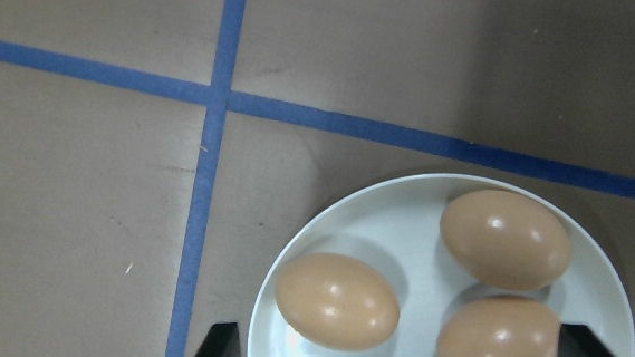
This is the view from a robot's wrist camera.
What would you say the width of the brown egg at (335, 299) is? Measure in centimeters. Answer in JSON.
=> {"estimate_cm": 5.5}
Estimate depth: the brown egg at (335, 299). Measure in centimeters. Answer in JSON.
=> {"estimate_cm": 22.4}
